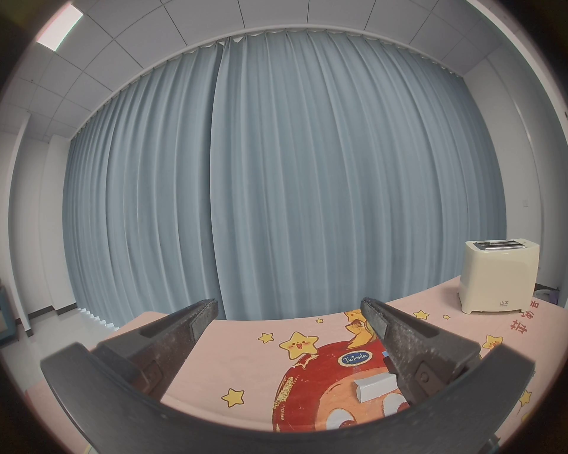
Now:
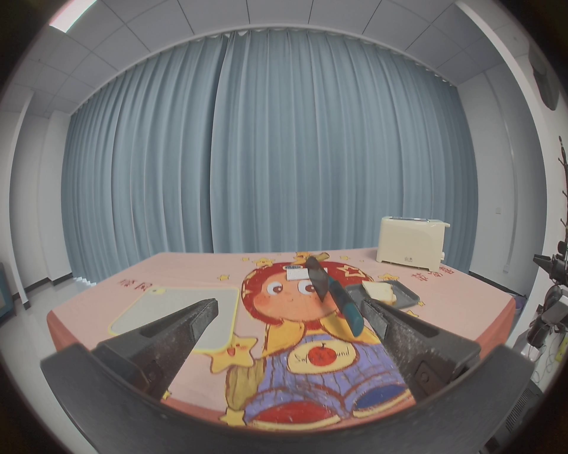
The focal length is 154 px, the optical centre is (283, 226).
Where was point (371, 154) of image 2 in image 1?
[402, 158]
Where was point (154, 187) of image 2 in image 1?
[149, 215]
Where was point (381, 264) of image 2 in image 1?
[471, 317]
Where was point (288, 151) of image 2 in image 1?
[306, 161]
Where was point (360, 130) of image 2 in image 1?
[385, 130]
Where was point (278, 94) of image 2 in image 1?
[286, 96]
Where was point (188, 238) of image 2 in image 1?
[189, 275]
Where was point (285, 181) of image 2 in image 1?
[306, 199]
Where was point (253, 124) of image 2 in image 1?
[260, 132]
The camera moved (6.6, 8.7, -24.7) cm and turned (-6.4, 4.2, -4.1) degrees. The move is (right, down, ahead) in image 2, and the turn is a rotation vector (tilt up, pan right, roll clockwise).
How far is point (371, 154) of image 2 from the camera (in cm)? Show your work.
Match in image 1: (402, 158)
Lens distortion: too large to triangulate
Estimated depth ≈ 108.2 cm
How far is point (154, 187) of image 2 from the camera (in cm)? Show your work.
Match in image 1: (149, 215)
Lens distortion: too large to triangulate
Estimated depth ≈ 108.1 cm
